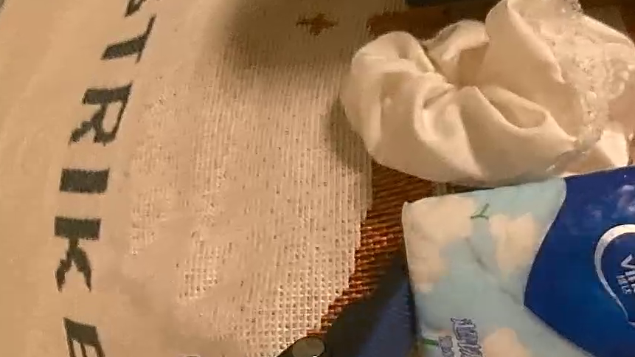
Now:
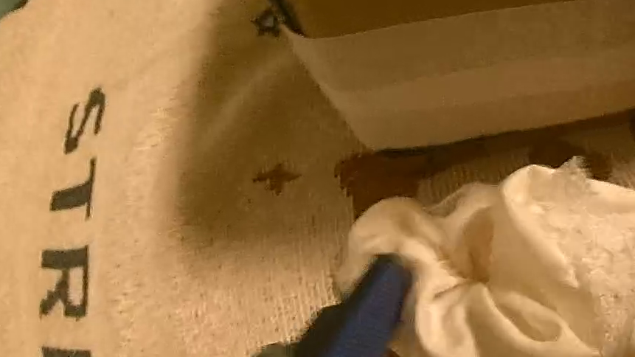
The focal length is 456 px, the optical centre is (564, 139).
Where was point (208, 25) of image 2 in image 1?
out of view
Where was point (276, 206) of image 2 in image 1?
[311, 43]
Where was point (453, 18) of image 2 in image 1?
out of view
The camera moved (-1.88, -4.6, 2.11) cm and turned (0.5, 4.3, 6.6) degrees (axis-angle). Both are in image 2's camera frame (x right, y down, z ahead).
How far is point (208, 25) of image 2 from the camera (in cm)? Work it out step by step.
Match in image 1: out of view, so can't triangulate
Depth by eye ≈ 15.3 cm
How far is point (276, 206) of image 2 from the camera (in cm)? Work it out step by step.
Match in image 1: (311, 43)
Lens distortion: too large to triangulate
Depth by eye ≈ 12.6 cm
